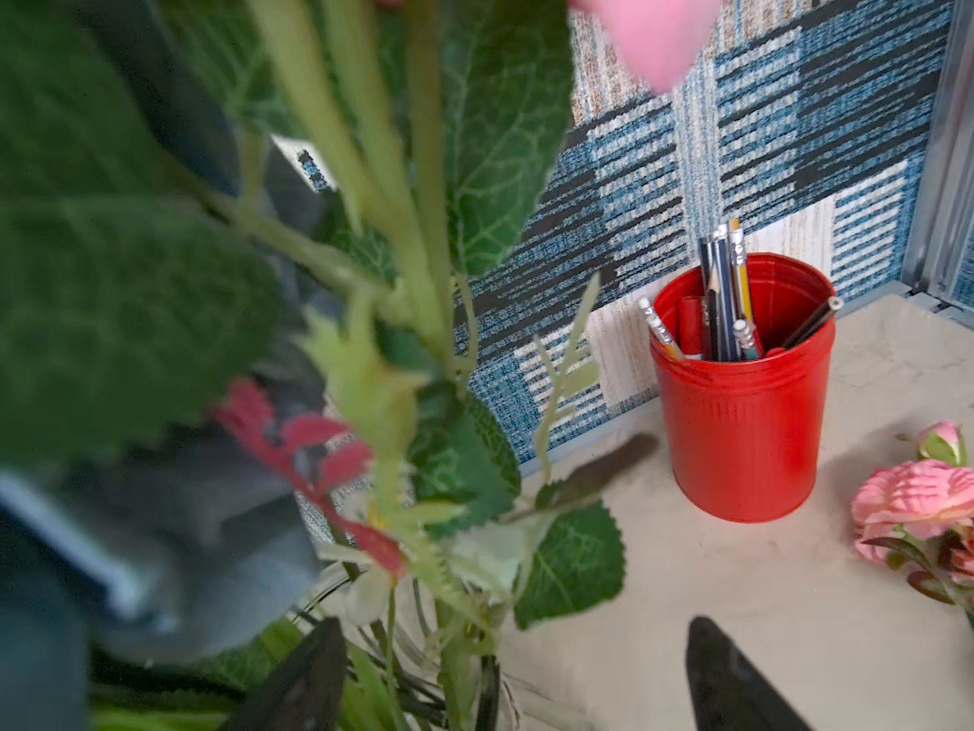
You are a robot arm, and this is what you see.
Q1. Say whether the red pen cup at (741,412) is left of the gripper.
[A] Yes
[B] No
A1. [B]

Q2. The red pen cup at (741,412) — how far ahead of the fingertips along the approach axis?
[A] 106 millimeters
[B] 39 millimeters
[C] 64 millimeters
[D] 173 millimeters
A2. [D]

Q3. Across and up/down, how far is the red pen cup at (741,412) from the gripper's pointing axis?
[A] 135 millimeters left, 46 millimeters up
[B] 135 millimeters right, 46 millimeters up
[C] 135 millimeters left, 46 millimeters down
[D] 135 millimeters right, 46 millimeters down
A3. [D]

